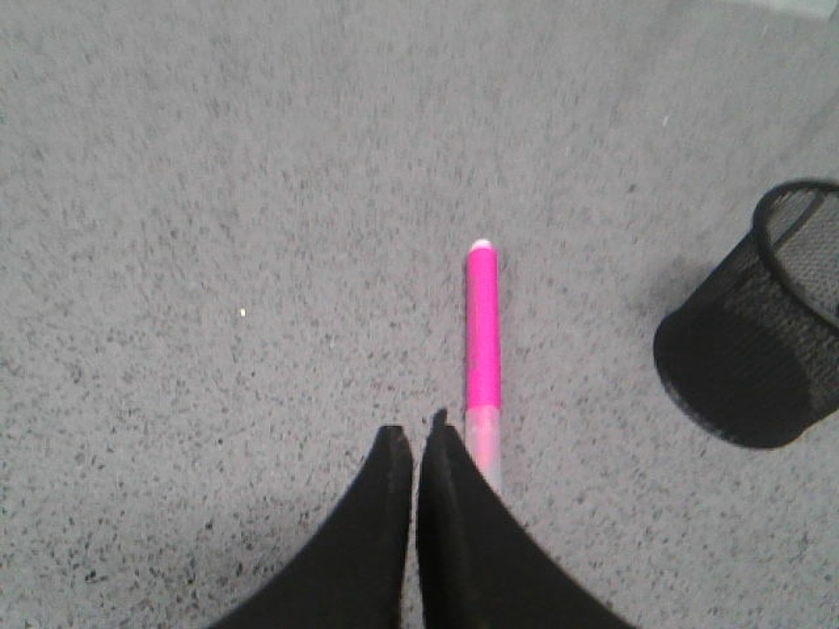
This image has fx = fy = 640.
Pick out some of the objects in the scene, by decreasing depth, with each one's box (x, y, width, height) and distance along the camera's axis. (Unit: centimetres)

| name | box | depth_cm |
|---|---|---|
| black mesh pen holder | [654, 181, 185, 267] | 27.4 |
| pink marker | [465, 240, 36, 253] | 27.2 |

